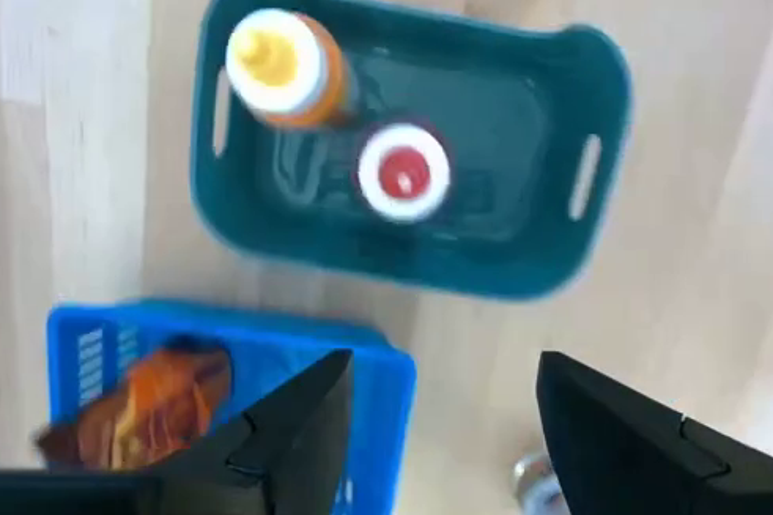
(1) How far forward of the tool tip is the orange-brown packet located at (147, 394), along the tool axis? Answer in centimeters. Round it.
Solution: The orange-brown packet located at (147, 394): 7 cm.
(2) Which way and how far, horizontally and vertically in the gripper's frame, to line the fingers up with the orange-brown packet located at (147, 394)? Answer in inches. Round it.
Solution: You'd move 4 in to the left and 2 in down.
